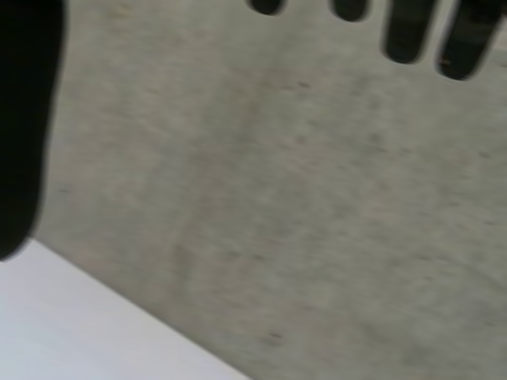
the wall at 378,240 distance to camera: 66.8 cm
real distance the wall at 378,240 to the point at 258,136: 23.1 cm
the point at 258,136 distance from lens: 71.2 cm
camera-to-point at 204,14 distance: 73.4 cm
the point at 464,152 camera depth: 64.0 cm
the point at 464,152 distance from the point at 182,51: 44.0 cm
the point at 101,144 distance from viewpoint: 77.8 cm
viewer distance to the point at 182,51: 74.3 cm
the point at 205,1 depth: 73.4 cm
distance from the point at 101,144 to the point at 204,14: 26.6 cm
